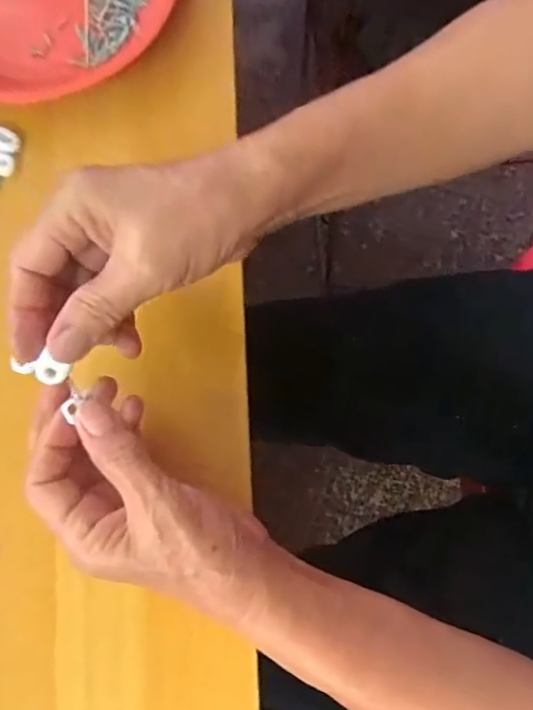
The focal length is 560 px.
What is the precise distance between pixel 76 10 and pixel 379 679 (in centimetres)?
46.0

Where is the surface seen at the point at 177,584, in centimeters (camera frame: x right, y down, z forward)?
(-4.0, 11.2, 25.9)

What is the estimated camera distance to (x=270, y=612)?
25.7 cm

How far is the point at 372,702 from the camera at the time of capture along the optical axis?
24.7 cm

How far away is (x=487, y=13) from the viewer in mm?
298

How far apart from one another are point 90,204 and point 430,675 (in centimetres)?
27.4

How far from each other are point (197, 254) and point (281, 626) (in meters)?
0.18

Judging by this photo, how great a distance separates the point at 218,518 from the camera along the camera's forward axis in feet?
0.90

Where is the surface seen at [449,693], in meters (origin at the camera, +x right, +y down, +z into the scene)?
(0.091, 0.168, 0.248)

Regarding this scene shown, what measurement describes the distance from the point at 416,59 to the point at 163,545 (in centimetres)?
27.2

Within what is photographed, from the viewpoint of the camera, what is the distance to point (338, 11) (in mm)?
684

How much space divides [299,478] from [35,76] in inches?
23.70

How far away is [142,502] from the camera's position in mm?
259

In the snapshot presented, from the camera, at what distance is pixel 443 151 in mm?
322

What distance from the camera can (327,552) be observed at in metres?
0.48

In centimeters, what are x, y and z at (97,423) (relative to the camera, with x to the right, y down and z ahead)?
(-7.8, 3.6, 27.3)

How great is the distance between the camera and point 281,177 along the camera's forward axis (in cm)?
27.0

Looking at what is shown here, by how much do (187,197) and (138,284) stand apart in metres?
0.04
